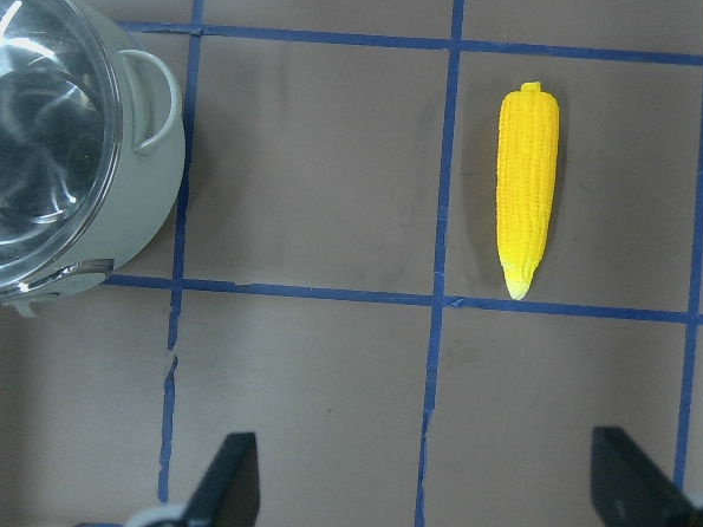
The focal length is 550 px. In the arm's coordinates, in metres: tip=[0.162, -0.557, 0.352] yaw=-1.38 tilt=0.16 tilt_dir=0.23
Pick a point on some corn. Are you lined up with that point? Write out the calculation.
Corn: pixel (528, 119)
Spot straight below the gripper: (399, 325)
Error right in the picture ≈ 0.112 m
Error up in the picture ≈ 0.178 m
Picture right, in the arm's axes = (cos(yaw), sin(yaw)) = (cos(-1.38), sin(-1.38)) = (0.190, -0.982)
Picture up, in the arm's axes = (-sin(yaw), cos(yaw)) = (0.982, 0.190)
Move = error right × picture right + error up × picture up = 0.112 × (0.190, -0.982) + 0.178 × (0.982, 0.190) = (0.196, -0.076) m
New position = tip + move = (0.162, -0.557) + (0.196, -0.076) = (0.358, -0.633) m
Length of the move = √(0.196² + (-0.076)²) = 0.210 m
Lined up (within 0.02 m)? 0.210 ≥ 0.02, so no
